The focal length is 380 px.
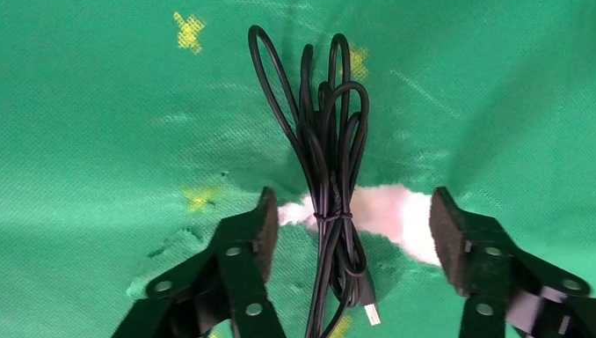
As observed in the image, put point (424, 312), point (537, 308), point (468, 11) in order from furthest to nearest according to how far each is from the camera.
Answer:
point (424, 312), point (468, 11), point (537, 308)

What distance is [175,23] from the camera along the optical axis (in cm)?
16.1

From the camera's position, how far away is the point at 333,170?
162 mm

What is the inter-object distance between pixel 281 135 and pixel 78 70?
86mm

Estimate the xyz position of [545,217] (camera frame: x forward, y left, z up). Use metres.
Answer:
(0.172, -0.118, -0.023)

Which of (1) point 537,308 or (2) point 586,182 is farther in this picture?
(2) point 586,182

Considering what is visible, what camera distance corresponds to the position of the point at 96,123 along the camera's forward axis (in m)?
0.17

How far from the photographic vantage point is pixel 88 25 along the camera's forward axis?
0.16 m

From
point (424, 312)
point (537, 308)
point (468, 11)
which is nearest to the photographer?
point (537, 308)

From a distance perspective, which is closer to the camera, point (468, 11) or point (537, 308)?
point (537, 308)

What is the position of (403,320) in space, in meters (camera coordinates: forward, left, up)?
(0.181, -0.051, -0.074)

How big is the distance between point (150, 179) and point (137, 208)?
1.5 centimetres

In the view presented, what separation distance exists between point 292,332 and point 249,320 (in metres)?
0.11

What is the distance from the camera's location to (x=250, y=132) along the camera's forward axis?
16.8cm

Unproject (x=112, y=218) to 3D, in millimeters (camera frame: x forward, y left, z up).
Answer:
(174, 81, -22)

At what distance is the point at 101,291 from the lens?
18.0cm

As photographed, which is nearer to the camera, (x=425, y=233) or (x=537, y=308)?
(x=537, y=308)

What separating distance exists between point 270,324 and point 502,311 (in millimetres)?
54

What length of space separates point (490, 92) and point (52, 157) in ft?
0.62

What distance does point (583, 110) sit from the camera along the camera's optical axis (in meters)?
0.16

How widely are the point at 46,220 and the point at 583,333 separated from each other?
199 mm

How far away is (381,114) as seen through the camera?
0.17 metres

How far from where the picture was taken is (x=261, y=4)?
16.0cm
